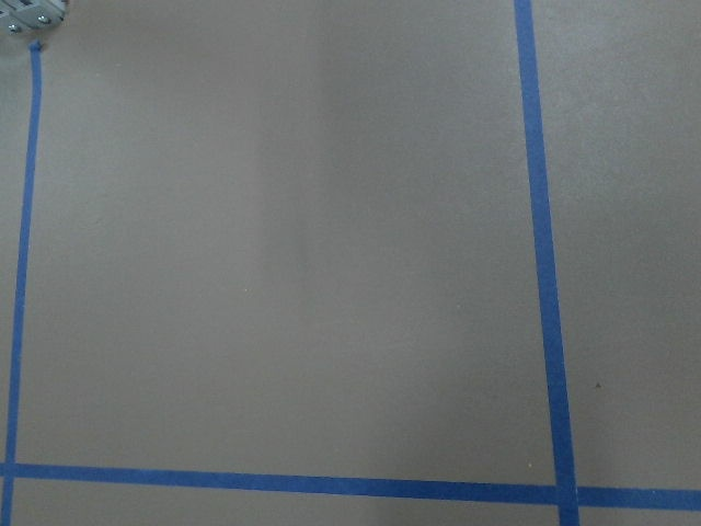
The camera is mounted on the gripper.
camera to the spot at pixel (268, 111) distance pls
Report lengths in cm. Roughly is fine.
About 37 centimeters from the camera.

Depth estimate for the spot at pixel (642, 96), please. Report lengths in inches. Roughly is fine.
I'd estimate 11 inches.

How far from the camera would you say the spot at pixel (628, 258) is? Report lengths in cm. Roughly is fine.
That's 28 centimeters.

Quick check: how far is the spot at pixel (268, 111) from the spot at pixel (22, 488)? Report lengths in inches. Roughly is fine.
About 13 inches, straight-line.

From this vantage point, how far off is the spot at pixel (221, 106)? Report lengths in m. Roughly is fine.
Its depth is about 0.38 meters.

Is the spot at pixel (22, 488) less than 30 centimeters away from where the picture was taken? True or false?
False.

